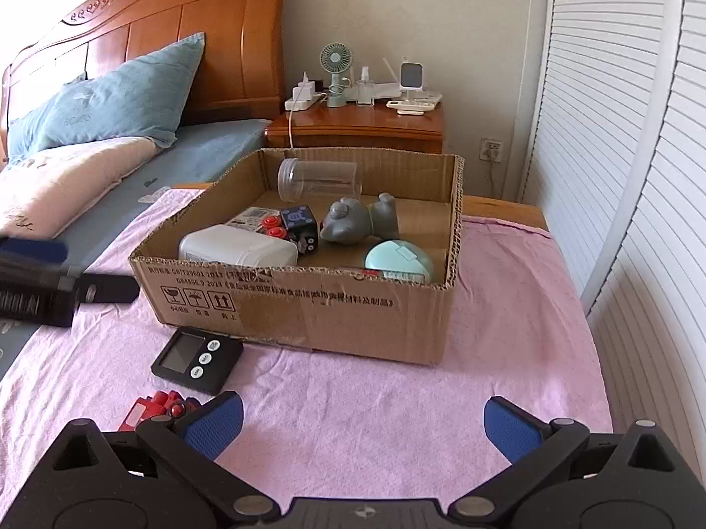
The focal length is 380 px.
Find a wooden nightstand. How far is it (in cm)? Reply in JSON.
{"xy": [358, 126], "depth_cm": 88.0}
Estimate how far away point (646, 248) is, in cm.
43.4
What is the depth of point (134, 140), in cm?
79.5
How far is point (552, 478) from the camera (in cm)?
6.6
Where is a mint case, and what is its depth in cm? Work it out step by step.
Position in the image: (400, 265)
Endpoints: (367, 254), (432, 265)
Apparent size = sqrt((432 - 367)^2 + (265 - 254)^2) = 66 px
Physical size ≈ 5.6 cm
Distance from the camera = focal length * physical size / apparent size = 380 * 5.6 / 66 = 32.2 cm
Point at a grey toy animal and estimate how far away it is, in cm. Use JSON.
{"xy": [353, 222], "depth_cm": 32.4}
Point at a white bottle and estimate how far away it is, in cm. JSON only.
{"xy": [237, 252], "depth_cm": 26.6}
